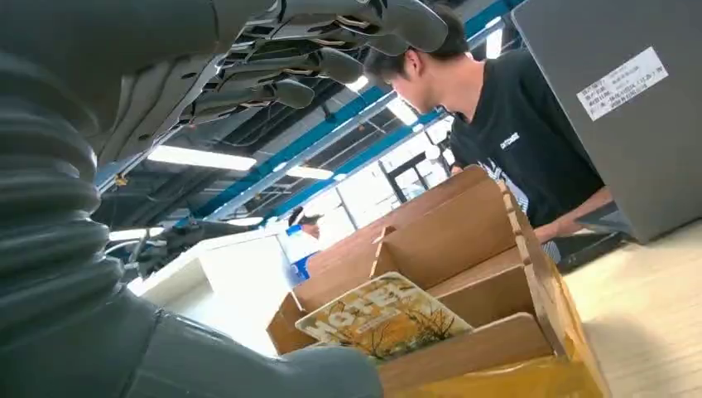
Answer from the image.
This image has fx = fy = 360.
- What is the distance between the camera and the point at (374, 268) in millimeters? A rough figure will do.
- It's roughly 251 millimetres from the lens.
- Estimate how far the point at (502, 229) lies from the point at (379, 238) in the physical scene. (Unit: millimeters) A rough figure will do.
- They're about 95 millimetres apart.
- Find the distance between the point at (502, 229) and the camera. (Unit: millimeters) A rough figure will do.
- Somewhere near 255 millimetres.
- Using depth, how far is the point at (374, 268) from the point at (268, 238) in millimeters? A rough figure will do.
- roughly 465 millimetres
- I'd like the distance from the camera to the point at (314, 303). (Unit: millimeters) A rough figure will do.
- I'd estimate 312 millimetres.
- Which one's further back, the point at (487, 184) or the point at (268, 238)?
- It would be the point at (268, 238).
